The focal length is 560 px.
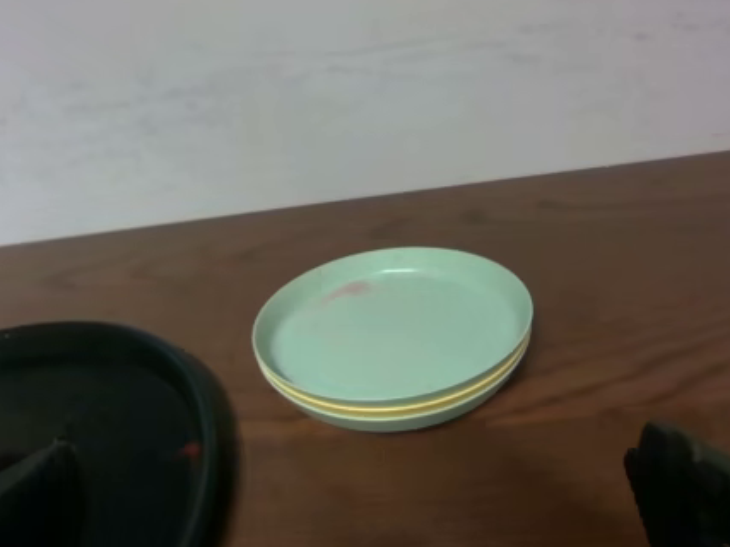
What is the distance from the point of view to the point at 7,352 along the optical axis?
414 mm

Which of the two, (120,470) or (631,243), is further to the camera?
(631,243)

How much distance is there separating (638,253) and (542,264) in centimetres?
7.5

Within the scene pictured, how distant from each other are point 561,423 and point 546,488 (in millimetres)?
46

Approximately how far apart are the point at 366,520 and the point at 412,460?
0.142 feet

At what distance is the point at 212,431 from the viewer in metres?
0.321

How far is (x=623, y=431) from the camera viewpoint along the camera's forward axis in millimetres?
303

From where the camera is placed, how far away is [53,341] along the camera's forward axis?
0.416 meters

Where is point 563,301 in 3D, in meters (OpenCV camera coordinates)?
(0.144, 0.020, 0.409)

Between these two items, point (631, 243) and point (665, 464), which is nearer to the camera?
point (665, 464)

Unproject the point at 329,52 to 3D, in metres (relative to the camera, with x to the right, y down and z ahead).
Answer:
(-0.035, -0.216, 0.538)

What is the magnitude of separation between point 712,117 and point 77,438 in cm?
64.7

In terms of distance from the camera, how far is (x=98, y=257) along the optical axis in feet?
1.876

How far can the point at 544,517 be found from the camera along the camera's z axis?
266 mm

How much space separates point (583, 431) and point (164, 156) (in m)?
0.483

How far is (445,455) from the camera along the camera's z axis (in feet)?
0.994

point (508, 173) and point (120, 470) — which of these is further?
point (508, 173)

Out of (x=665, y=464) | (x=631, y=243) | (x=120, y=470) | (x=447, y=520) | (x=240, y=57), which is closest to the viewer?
(x=665, y=464)

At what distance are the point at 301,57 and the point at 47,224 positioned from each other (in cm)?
35.0

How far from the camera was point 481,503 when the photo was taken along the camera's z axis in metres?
0.276

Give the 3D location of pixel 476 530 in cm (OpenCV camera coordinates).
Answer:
(5.2, 12.2, 26.3)

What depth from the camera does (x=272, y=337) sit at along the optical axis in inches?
15.33

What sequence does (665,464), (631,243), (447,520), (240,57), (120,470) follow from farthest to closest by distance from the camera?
(240,57)
(631,243)
(120,470)
(447,520)
(665,464)
